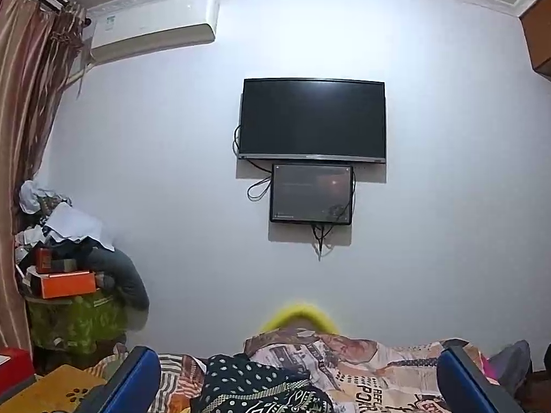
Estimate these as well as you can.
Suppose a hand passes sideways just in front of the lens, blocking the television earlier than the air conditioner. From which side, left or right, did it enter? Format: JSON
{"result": "right"}

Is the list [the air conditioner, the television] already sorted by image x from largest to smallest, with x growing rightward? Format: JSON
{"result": "no"}

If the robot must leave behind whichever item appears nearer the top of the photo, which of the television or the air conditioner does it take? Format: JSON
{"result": "the television"}

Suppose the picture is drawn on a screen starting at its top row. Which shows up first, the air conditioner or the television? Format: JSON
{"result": "the air conditioner"}

